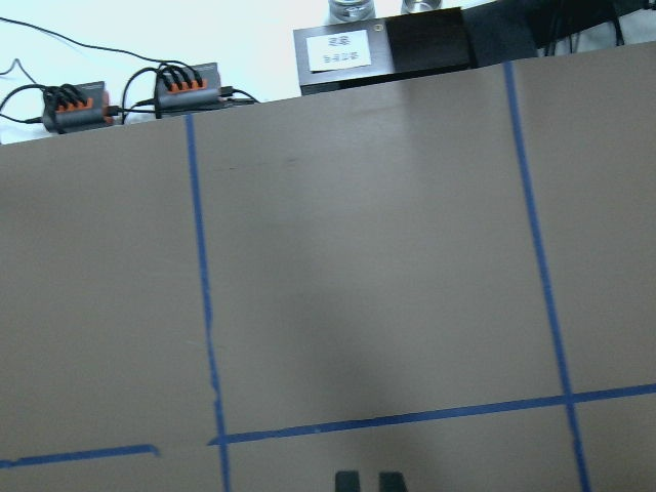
**Which has the lower depth value, the spot at pixel (59, 87) or the spot at pixel (449, 84)?**
The spot at pixel (449, 84).

**Find the depth of the black box located at (410, 42).**
Approximately 628 millimeters.

**depth from camera for the spot at pixel (340, 222)**
Approximately 576 millimeters.

**I'd like the distance from the camera to the spot at pixel (120, 418).**
Approximately 576 millimeters.

